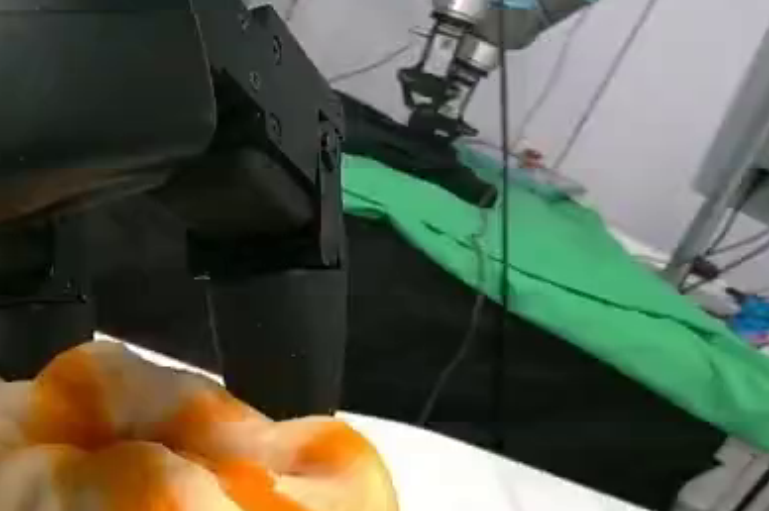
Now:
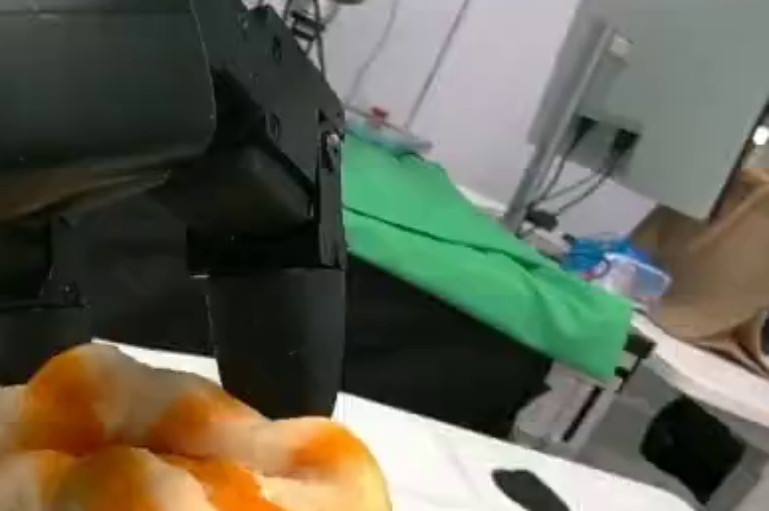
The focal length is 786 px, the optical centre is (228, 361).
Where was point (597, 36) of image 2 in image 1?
out of view
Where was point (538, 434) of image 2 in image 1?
[702, 509]
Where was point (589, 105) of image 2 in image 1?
out of view
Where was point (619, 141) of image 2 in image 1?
out of view
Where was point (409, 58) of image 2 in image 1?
[563, 98]
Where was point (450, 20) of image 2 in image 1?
[610, 60]
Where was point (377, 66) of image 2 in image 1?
[529, 105]
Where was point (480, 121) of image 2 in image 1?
[636, 164]
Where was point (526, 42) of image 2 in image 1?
[692, 83]
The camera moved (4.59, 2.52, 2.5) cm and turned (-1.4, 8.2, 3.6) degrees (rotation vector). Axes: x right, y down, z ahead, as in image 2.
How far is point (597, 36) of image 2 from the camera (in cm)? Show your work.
Same point in image 1: out of view, so can't triangulate
Depth ≈ 123.8 cm
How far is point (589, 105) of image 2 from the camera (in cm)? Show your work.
Same point in image 1: out of view, so can't triangulate
Depth ≈ 127.2 cm
